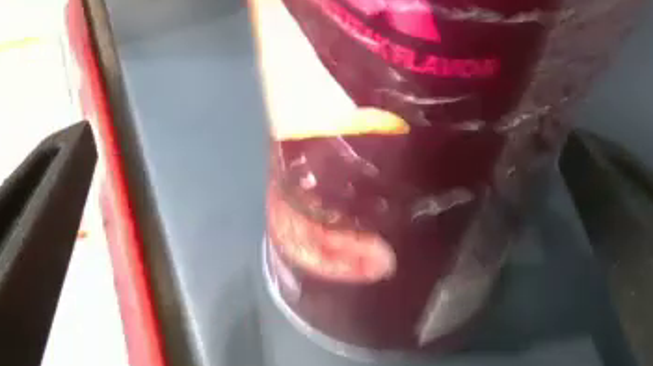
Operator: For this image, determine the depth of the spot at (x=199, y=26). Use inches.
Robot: 11.0
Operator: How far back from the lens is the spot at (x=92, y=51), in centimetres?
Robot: 25.9
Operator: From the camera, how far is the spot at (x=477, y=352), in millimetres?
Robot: 180
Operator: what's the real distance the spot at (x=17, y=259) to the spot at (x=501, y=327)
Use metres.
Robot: 0.142
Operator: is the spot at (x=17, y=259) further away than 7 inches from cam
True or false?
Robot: false
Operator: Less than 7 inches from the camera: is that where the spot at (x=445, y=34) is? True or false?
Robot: true
